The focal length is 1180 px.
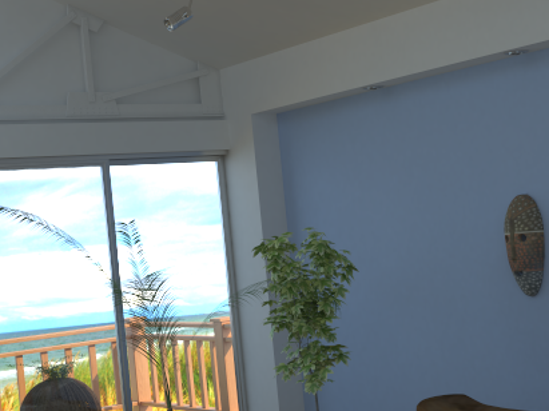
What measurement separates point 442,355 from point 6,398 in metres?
2.63

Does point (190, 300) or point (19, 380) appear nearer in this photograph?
point (19, 380)

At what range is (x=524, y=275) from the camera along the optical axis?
6029 mm

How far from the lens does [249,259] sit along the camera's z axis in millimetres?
8052

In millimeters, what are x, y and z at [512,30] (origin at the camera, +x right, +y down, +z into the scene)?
(1183, -878, 5833)

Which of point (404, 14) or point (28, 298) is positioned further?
point (28, 298)

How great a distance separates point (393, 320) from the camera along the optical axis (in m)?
7.10

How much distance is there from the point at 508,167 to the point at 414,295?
111cm

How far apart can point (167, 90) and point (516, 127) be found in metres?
2.78

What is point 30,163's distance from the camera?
745 centimetres

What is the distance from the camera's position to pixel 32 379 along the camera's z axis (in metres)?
7.37

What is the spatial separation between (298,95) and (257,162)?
673 mm

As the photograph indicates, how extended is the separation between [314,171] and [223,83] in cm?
98

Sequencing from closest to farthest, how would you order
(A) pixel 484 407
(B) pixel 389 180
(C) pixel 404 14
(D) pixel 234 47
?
(A) pixel 484 407 → (C) pixel 404 14 → (B) pixel 389 180 → (D) pixel 234 47

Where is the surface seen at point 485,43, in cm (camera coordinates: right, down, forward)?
(108, -83, 600)

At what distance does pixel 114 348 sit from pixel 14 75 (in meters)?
1.81

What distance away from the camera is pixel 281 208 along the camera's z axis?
7.99 m

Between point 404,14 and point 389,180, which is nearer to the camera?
point 404,14

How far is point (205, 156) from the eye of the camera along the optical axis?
322 inches

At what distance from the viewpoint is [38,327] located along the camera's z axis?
7417 mm

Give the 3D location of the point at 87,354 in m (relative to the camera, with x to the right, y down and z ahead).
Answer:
(-1.16, 0.93, 7.57)

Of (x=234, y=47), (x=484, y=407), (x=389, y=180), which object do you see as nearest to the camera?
(x=484, y=407)

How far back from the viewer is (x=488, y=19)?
5.97 meters
